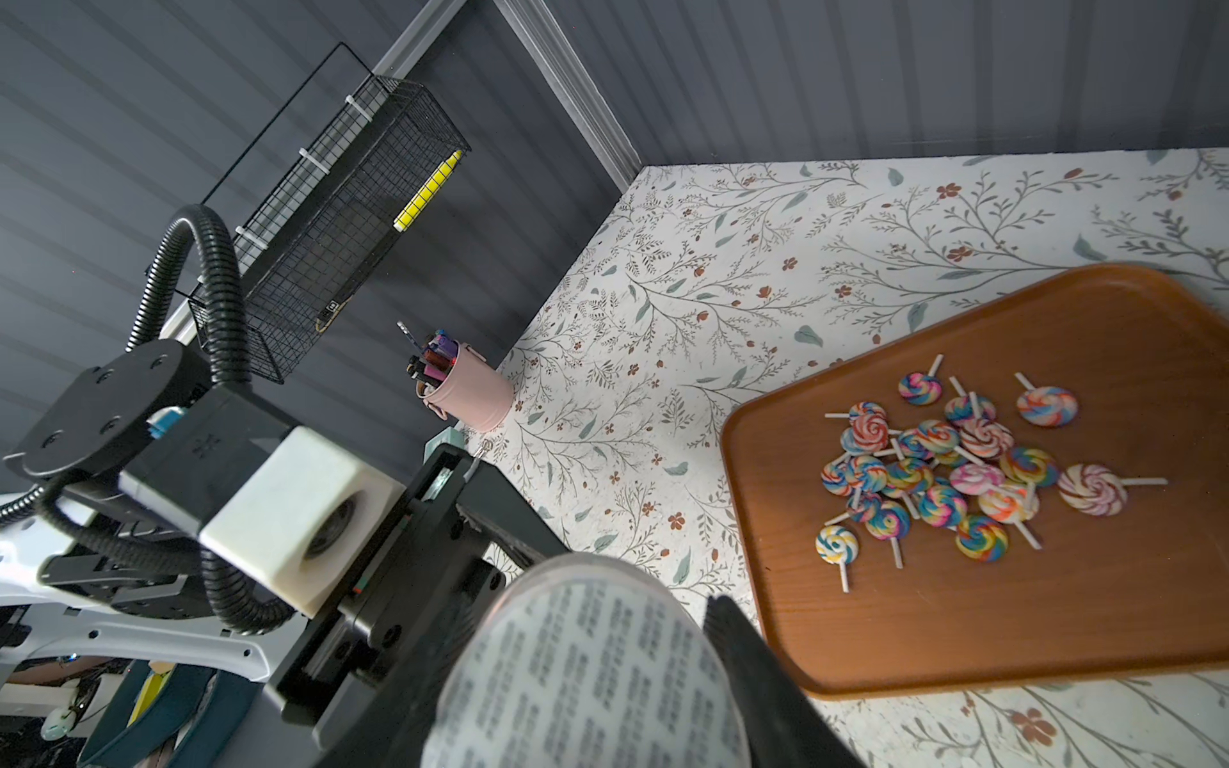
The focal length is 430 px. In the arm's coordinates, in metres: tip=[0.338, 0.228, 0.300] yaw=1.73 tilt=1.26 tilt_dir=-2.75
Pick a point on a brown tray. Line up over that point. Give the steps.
Brown tray: at (1096, 599)
Where the gripper would land: (598, 622)
Offset right in the picture ≈ 0.138 m
Offset up in the picture ≈ 0.048 m
Picture right, in the arm's axes = (cos(yaw), sin(yaw)) = (cos(1.73), sin(1.73)) = (-0.159, 0.987)
Picture up, in the arm's axes = (-sin(yaw), cos(yaw)) = (-0.987, -0.159)
Move = offset right × picture right + offset up × picture up = 0.138 × (-0.159, 0.987) + 0.048 × (-0.987, -0.159) = (-0.069, 0.129) m
New position = tip + move = (0.338, 0.228) + (-0.069, 0.129) = (0.269, 0.357) m
Length of the move = √((-0.069)² + 0.129²) = 0.146 m
Lined up before the move (within 0.02 m)? 0.146 ≥ 0.02, so no
